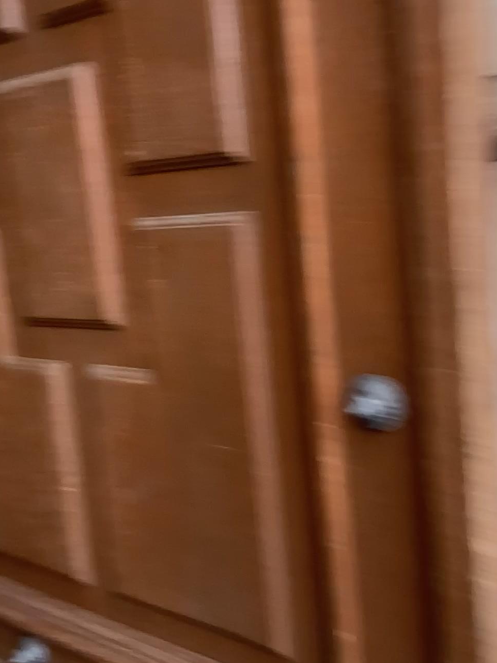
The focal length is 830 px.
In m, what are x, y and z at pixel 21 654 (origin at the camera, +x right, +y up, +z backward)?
(-0.42, -0.59, -1.53)

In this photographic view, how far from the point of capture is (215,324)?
107 centimetres

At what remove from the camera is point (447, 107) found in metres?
0.77

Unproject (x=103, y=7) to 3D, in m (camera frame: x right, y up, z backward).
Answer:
(-0.19, 0.43, -1.09)

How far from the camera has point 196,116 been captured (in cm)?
102

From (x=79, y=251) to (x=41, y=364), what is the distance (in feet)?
0.73

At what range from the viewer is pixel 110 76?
3.66ft

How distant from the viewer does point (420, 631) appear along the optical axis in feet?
3.17

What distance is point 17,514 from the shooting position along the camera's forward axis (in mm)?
1461

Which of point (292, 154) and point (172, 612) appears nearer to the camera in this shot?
point (292, 154)

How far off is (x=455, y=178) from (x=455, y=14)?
148mm

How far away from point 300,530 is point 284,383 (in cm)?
19

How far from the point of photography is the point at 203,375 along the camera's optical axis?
43.5 inches

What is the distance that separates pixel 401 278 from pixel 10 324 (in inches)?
29.2

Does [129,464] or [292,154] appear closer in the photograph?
[292,154]

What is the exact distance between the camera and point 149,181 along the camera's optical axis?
1118mm

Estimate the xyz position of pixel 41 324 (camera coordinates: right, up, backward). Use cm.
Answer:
(-33, 1, -133)

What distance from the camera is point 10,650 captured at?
1564 millimetres

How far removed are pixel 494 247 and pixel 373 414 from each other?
9.0 inches

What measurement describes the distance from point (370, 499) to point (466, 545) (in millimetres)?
139
